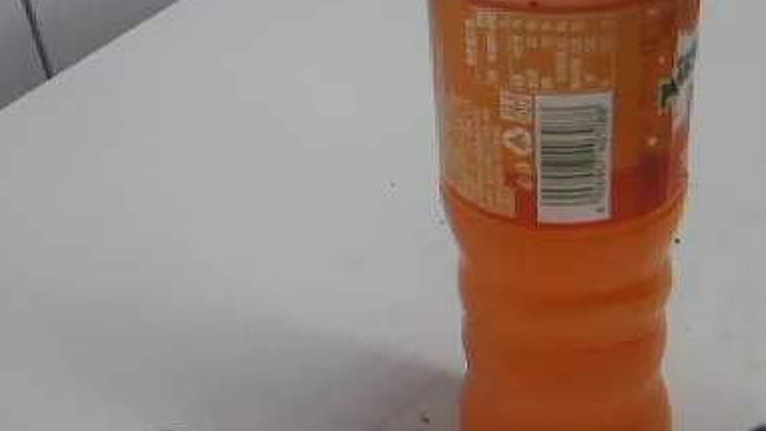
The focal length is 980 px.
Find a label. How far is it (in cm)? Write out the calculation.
Position in the image: (562, 105)
Opposite edges: (437, 103), (690, 94)
Span in the image = sqrt((690 - 437)^2 + (103 - 94)^2) = 253 px
True span: about 5.7 cm
Distance = focal length * true span / span in the image = 980 * 5.7 / 253 = 22.1 cm
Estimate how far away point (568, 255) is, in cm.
23.0
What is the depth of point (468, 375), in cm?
27.4
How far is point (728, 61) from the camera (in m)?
0.506
